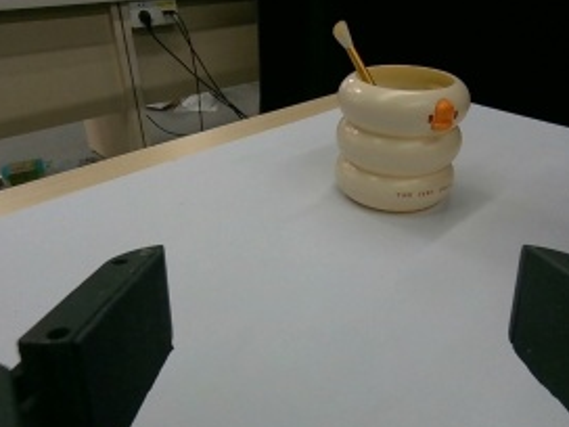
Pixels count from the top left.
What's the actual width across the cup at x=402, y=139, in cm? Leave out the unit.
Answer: 9.7
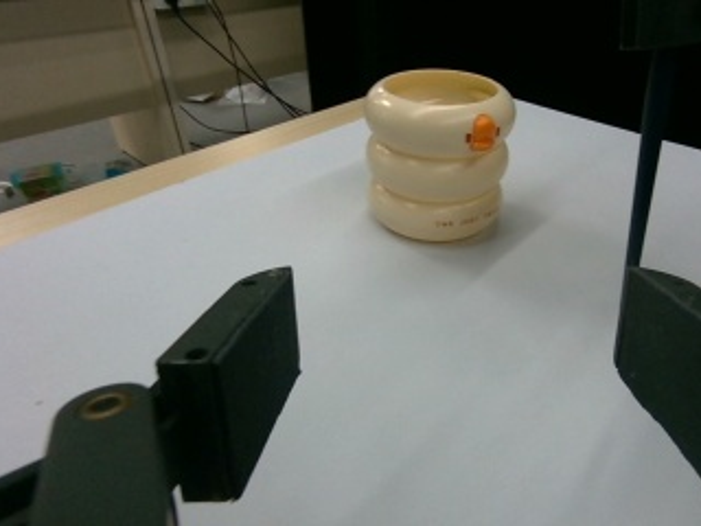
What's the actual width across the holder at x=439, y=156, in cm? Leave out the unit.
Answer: 9.7
